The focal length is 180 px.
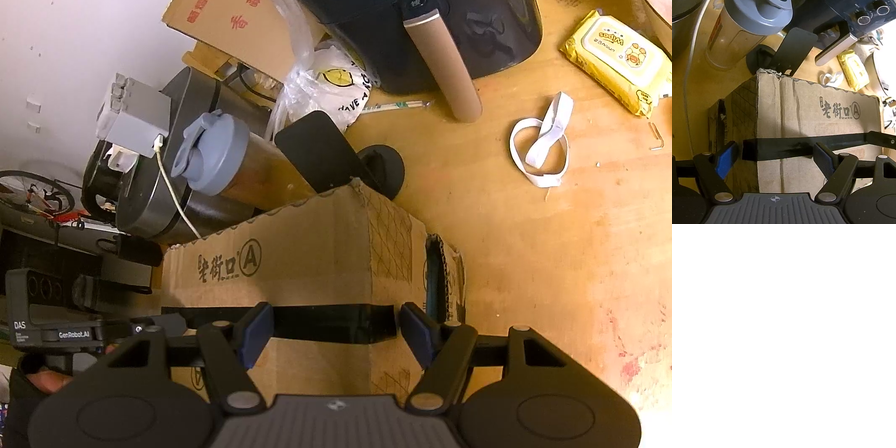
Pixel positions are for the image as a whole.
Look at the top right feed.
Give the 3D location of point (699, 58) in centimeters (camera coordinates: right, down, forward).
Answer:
(-15.7, -9.9, 28.8)

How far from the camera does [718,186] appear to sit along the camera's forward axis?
6.6 centimetres

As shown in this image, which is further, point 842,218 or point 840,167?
point 840,167

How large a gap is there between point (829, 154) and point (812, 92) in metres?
0.07

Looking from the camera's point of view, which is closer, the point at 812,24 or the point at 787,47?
the point at 787,47

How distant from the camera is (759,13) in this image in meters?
0.17

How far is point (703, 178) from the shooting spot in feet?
0.23

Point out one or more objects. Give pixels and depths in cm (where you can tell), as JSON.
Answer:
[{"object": "brown corrugated cardboard box", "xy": [818, 124], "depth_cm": 15.6}, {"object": "grey-lidded clear shaker bottle", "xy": [750, 16]}]

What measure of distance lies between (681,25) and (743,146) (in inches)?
5.92

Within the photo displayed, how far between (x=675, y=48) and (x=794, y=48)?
193 mm

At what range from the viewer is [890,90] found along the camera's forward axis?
0.57m

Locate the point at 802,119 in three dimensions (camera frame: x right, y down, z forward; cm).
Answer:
(1.5, 0.6, 14.6)

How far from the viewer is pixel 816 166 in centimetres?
14.5

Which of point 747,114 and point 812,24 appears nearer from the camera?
point 747,114

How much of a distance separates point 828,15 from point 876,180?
378 millimetres

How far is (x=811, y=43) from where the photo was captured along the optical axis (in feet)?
0.97

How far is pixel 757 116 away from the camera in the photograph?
12.3 centimetres

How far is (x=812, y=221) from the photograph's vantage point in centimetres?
5.0
